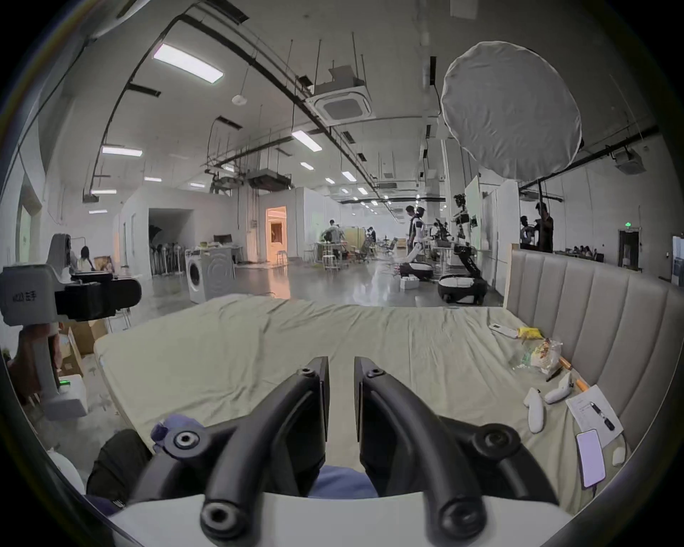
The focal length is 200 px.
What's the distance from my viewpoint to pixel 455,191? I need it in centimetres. 496.0 centimetres
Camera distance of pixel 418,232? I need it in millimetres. 3842 millimetres
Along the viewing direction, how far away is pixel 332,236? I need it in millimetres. 6596 millimetres
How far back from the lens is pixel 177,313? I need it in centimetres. 96.2 centimetres
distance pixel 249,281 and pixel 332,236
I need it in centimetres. 314.9 centimetres
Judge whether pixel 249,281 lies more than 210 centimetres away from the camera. Yep
